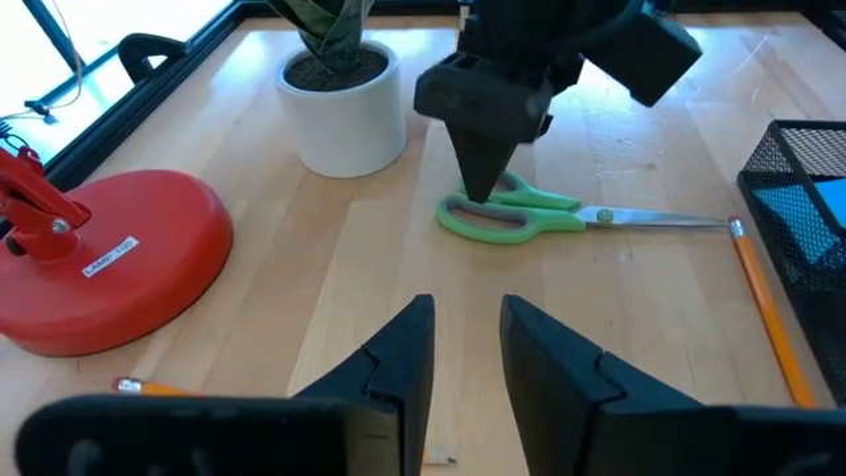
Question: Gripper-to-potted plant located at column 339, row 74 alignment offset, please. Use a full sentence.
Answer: Relative to where the gripper currently aims, the potted plant located at column 339, row 74 lies 7.8 centimetres to the left and 6.4 centimetres up.

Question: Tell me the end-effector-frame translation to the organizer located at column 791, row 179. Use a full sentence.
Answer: Expressed in the hand's own frame, the displacement to the organizer located at column 791, row 179 is 21.3 centimetres to the right, 0.3 centimetres up and 16.2 centimetres forward.

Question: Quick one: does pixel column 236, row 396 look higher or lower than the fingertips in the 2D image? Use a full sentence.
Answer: In the 2D image, pixel column 236, row 396 appears lower than the fingertips.

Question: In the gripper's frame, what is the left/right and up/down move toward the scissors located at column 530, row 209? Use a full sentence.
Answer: To center the scissors located at column 530, row 209 on the tool axis, the gripper moves 6.3 centimetres to the right and 2.7 centimetres down.

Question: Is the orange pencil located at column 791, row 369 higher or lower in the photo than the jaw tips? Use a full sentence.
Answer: In the photo, the orange pencil located at column 791, row 369 appears lower than the jaw tips.

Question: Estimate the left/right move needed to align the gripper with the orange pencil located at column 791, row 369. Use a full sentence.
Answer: In the left-right direction, the orange pencil located at column 791, row 369 is displaced from the claw by 18.4 centimetres to the right.

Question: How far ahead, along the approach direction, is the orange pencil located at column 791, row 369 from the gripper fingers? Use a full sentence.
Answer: The axial distance from the jaws to the orange pencil located at column 791, row 369 is 9.3 centimetres.

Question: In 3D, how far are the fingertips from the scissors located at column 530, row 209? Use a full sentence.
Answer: The scissors located at column 530, row 209 lie roughly 21.1 centimetres from the fingertips.

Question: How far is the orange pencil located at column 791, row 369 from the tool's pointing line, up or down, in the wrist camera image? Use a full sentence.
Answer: Looking through the wrist camera, the vertical separation between the gripper's forward line and the orange pencil located at column 791, row 369 is 8.6 centimetres down.

